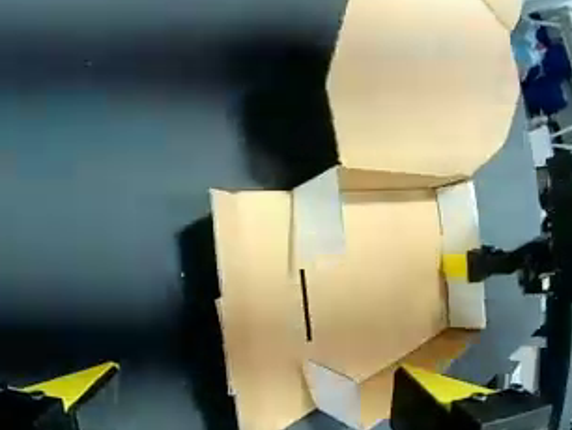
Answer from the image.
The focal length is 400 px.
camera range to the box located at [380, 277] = 285 millimeters
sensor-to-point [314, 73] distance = 266 millimeters
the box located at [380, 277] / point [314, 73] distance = 155 millimeters
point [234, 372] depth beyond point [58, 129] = 32 millimeters
